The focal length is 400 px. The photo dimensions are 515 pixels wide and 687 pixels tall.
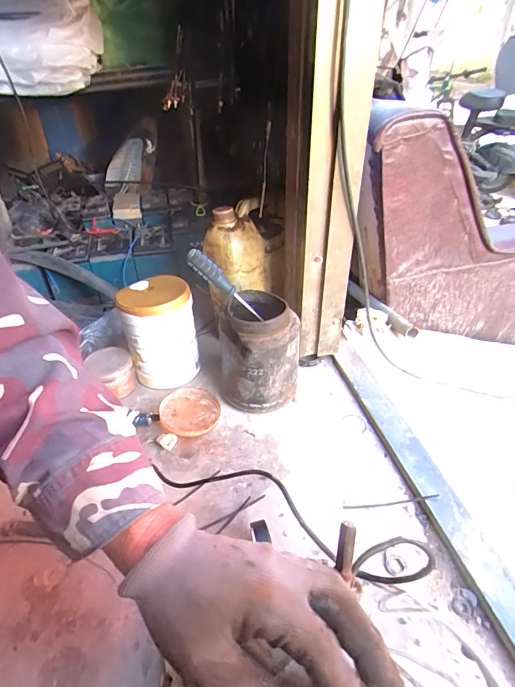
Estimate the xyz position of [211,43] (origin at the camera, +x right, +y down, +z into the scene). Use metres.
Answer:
(-0.099, -0.642, 0.851)

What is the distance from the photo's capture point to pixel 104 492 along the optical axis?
0.264m

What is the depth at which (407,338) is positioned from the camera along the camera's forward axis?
0.886m

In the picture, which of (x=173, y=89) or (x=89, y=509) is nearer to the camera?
(x=89, y=509)

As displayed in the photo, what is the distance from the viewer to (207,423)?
2.177 feet

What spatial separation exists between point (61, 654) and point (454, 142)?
38.14 inches

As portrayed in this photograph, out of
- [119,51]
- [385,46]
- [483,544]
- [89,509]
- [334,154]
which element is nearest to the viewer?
[89,509]

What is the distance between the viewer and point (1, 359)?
28.0 centimetres

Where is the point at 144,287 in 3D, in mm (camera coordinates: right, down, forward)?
(-203, -101, 715)

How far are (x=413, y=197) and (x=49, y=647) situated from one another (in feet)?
3.054

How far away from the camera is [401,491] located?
549mm

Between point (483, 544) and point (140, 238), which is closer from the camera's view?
point (483, 544)

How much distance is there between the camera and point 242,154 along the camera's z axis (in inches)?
39.40

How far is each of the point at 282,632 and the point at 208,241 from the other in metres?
0.630

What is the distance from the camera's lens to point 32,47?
0.828 m

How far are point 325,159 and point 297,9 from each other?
0.568 feet

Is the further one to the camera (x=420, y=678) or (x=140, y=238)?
(x=140, y=238)

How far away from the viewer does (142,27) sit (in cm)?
99.8

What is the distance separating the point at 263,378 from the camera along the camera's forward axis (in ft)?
2.064

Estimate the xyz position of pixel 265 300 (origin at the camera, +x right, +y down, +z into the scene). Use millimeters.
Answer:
(14, -74, 687)

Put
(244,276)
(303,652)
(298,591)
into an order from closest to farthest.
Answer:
1. (303,652)
2. (298,591)
3. (244,276)

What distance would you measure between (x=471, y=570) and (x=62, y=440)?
458mm

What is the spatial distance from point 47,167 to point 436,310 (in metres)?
1.453
